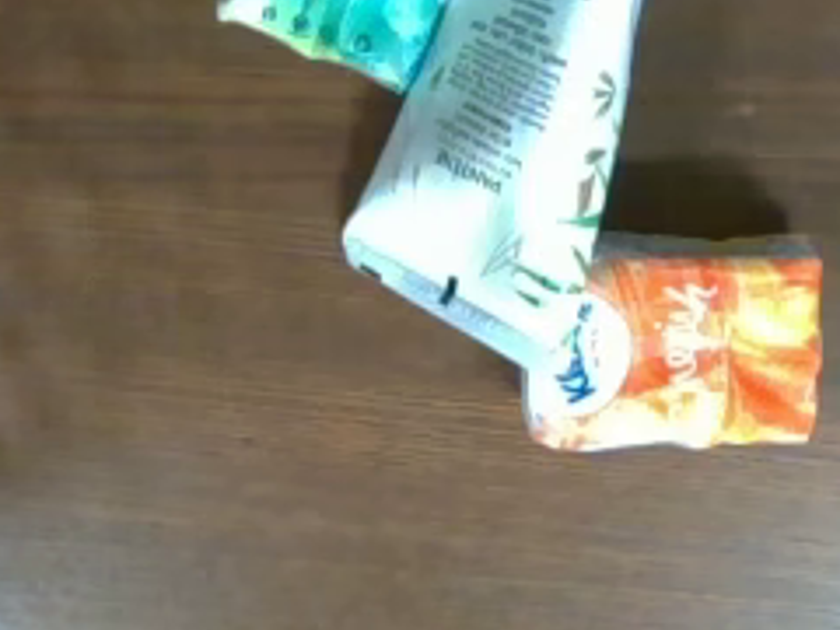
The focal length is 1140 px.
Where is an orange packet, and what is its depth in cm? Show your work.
Pixel: (684, 369)
Edges: (673, 239), (673, 442)
Apparent span = 442 - 239 = 203 px
True span ≈ 5.4 cm
Depth = focal length × true span / apparent span = 1140 × 5.4 / 203 = 30.3 cm
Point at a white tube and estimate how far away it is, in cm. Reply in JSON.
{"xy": [474, 225], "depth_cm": 28.1}
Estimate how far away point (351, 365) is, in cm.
32.5
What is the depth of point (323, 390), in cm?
32.7
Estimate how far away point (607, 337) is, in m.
0.292
